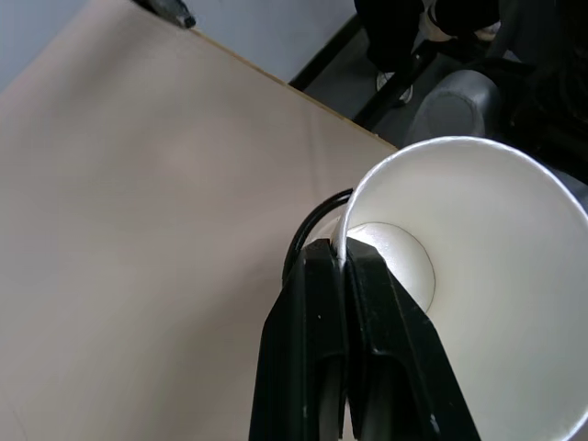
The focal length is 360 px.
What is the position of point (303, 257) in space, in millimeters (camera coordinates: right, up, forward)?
(2, -7, 75)

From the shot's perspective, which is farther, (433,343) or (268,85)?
(268,85)

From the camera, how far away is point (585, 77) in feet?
0.980

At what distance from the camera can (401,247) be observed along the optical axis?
152mm

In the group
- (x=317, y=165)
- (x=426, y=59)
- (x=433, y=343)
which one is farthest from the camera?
(x=426, y=59)

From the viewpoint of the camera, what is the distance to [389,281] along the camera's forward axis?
69 mm

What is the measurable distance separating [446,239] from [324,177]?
0.181 metres

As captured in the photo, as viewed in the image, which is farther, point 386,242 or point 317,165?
point 317,165

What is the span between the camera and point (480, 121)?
0.407m

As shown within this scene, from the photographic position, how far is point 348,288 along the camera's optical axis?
70mm

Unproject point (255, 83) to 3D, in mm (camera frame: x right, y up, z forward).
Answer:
(-38, 137, 356)

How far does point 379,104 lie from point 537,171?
3.164 feet

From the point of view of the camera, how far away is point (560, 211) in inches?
3.61

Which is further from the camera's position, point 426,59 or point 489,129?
point 426,59

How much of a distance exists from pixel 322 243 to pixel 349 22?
1128 mm

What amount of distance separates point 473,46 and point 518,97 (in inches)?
21.87

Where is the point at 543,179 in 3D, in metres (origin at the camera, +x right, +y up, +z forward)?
(0.063, 0.011, 0.090)

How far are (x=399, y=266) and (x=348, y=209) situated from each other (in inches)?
2.97

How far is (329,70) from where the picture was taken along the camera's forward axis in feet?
3.543

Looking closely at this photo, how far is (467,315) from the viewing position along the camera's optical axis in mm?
136

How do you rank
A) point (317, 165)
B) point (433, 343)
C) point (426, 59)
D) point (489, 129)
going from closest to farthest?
1. point (433, 343)
2. point (317, 165)
3. point (489, 129)
4. point (426, 59)

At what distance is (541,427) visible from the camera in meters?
0.084
